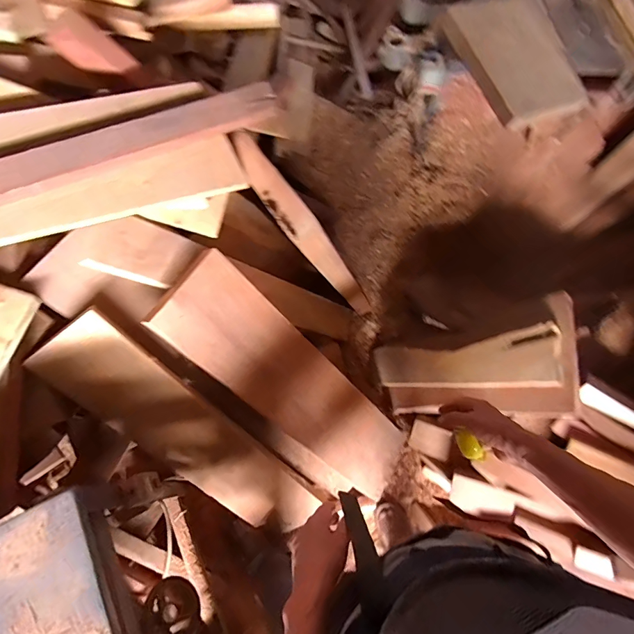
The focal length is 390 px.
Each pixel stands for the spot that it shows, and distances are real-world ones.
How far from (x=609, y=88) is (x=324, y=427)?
1.307m

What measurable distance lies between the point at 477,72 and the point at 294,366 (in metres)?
0.887

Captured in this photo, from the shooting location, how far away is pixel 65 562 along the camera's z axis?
570 millimetres

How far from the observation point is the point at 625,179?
3.885ft

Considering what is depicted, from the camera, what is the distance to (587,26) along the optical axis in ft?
3.716

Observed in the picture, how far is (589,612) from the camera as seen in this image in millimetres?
292

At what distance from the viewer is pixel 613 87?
1.161 m

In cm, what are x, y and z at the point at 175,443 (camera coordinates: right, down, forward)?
(-36.9, 33.0, 101.0)

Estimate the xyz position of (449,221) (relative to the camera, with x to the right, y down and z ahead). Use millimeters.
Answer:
(496, -358, 1453)

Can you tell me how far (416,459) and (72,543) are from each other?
3.234 ft

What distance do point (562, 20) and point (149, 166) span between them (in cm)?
124.5

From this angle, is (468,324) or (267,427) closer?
(267,427)

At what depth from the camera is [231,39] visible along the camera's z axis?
4.561 feet

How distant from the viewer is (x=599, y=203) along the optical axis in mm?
1198

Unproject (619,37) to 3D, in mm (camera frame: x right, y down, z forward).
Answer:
(860, -795, 1102)

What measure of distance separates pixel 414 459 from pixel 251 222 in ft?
2.987

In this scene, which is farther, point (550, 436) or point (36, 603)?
point (550, 436)

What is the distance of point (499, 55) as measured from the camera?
3.145ft

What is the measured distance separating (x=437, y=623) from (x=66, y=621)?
0.529 metres

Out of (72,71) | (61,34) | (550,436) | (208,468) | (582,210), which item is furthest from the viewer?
(582,210)

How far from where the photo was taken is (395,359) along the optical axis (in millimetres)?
1282

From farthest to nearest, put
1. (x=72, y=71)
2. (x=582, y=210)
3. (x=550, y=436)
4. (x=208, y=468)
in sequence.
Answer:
1. (x=582, y=210)
2. (x=208, y=468)
3. (x=550, y=436)
4. (x=72, y=71)

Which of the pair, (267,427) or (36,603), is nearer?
(36,603)
